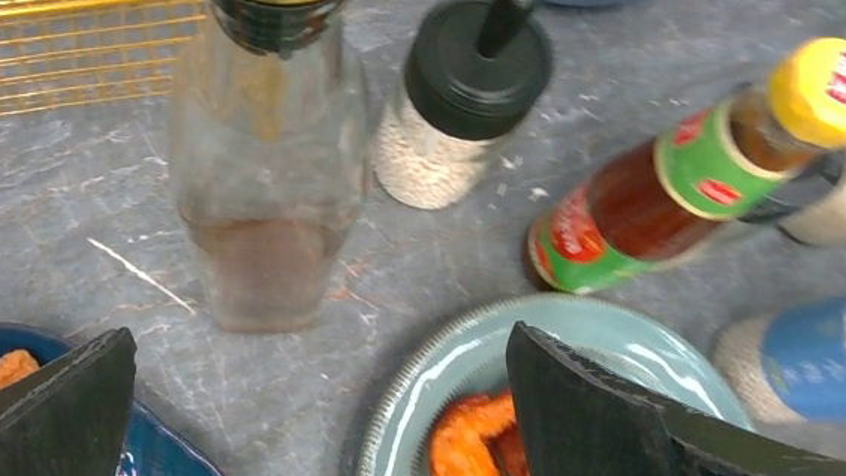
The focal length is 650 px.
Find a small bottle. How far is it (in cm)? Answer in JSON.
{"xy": [476, 68], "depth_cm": 27.1}
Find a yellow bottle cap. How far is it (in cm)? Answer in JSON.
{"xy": [834, 87], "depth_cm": 19.0}
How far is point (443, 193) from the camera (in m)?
0.351
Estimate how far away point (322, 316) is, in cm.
34.7
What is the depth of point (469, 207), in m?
0.374
